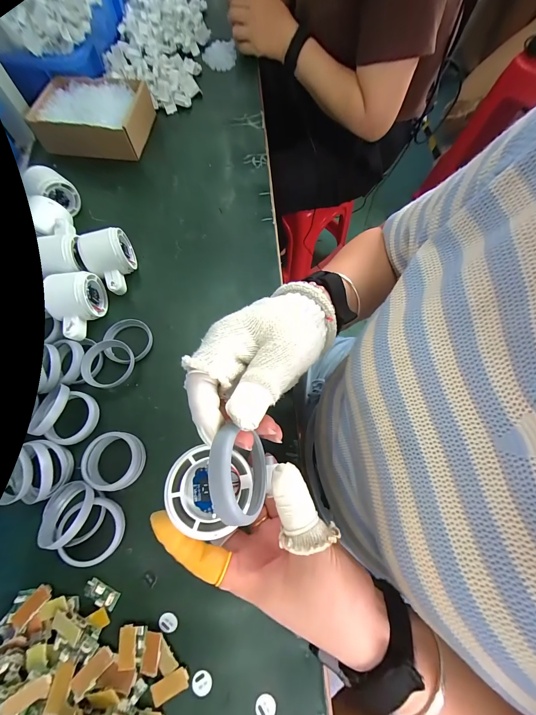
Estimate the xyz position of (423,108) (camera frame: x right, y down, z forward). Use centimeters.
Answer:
(40.0, -63.8, 73.6)

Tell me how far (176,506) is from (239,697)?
213mm

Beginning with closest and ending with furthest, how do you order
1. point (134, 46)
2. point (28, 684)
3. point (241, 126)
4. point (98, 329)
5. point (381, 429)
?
point (381, 429) < point (28, 684) < point (98, 329) < point (241, 126) < point (134, 46)

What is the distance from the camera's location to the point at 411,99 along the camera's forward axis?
64.4cm

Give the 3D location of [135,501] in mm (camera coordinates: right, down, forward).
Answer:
(-140, 152, 305)

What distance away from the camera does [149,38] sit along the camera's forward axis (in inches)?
23.72

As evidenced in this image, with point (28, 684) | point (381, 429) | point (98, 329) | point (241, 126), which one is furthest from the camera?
point (241, 126)

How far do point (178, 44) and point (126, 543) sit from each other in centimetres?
89.9

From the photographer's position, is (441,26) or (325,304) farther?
(441,26)

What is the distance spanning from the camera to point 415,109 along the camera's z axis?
703 millimetres

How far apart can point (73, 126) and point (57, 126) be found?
0.029 metres

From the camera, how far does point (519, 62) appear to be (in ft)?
3.672

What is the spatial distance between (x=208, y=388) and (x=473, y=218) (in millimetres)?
205

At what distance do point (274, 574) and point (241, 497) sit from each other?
0.165 feet

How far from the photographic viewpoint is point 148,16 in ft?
2.004

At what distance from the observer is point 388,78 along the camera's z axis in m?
0.526

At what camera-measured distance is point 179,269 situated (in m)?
0.436

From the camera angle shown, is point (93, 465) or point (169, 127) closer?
point (93, 465)

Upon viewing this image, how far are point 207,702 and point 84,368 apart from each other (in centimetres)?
34.1

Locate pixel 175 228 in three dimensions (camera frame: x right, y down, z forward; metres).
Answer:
(-0.142, -0.198, 0.440)

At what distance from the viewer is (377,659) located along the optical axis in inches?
6.79

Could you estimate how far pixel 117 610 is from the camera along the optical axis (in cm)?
26.7
